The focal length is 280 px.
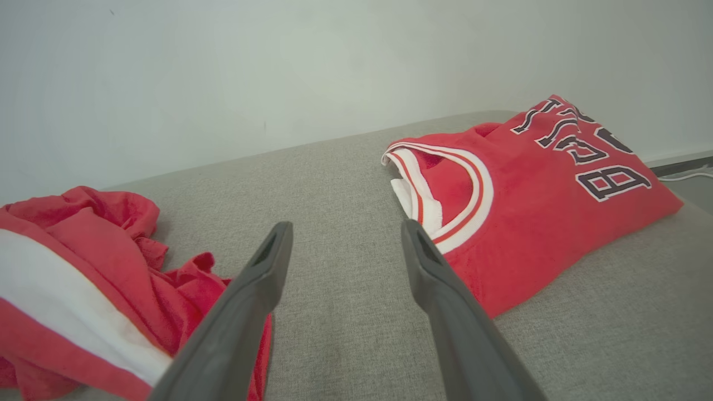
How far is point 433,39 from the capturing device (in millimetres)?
482

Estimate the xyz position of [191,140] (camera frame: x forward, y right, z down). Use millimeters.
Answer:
(549, -329, -121)

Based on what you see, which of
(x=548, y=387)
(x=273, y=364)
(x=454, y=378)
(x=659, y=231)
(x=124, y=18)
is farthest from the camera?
(x=124, y=18)

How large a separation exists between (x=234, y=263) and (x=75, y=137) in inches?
23.03

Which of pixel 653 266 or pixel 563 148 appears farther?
pixel 563 148

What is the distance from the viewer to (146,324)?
0.152 metres

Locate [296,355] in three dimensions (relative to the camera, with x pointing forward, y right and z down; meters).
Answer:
(0.157, -0.034, 0.090)

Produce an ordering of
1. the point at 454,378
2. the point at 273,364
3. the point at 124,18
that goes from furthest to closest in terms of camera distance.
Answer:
the point at 124,18
the point at 273,364
the point at 454,378

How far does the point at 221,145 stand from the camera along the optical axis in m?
0.560

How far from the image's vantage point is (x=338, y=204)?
254mm

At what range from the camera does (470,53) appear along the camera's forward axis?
49.8cm

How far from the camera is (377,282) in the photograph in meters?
0.184

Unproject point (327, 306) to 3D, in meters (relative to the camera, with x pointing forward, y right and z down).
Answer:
(0.176, -0.017, 0.069)

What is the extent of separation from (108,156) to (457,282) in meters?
0.726

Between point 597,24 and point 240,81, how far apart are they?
0.665m

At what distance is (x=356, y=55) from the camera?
489mm

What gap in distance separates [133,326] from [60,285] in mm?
47

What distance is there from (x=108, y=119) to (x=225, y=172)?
35.9 cm

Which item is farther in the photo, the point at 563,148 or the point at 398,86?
the point at 398,86

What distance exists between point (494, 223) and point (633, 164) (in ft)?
0.454

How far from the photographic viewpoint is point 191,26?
17.52 inches

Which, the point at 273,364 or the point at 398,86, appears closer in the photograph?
the point at 273,364

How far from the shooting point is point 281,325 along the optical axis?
171mm
